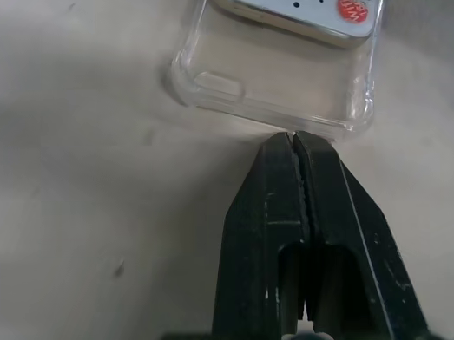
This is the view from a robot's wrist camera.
The small round orange sticker is approximately 1.1cm in width.
Along the camera's viewing axis, the case @ (x=237, y=66) is 10.6cm out.
The range from the camera to the small round orange sticker is 11.2cm.
